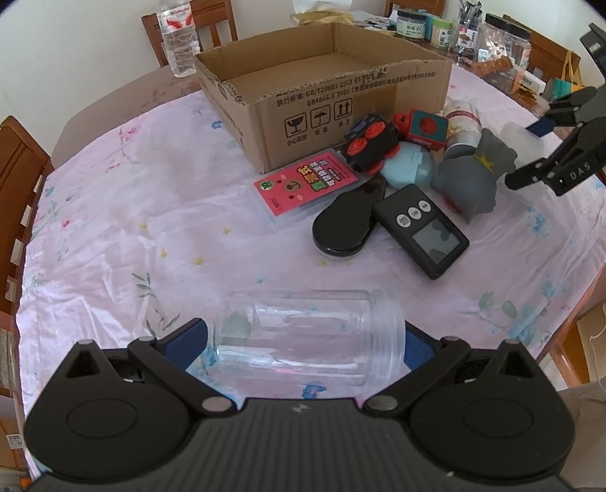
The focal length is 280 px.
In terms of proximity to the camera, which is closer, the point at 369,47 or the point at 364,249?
the point at 364,249

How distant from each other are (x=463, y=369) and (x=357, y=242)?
122mm

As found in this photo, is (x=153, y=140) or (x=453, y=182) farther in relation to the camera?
(x=153, y=140)

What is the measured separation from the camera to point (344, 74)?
197mm

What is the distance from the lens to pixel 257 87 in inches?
13.08

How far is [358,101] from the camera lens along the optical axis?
0.225m

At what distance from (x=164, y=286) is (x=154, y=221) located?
0.069m

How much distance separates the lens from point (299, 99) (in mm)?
197

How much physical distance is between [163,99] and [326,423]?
506mm

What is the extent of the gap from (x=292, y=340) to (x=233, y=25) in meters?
1.316

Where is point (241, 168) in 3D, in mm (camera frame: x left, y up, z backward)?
(55, 81, -254)

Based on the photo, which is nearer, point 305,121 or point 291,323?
point 291,323

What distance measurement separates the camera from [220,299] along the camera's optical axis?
0.604 feet

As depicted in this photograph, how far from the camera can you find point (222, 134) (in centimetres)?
29.0

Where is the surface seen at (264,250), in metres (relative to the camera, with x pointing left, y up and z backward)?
(0.026, 0.003, -0.204)

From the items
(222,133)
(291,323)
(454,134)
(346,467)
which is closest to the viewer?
(346,467)

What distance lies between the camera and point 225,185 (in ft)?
0.796

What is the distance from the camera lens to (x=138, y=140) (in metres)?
0.310

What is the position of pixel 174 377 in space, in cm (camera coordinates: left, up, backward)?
(3.6, -3.5, -6.9)

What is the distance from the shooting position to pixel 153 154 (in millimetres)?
284

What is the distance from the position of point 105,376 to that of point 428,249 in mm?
191

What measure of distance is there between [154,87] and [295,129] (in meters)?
0.418

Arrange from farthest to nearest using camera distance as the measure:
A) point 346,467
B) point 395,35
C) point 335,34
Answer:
point 395,35 → point 335,34 → point 346,467
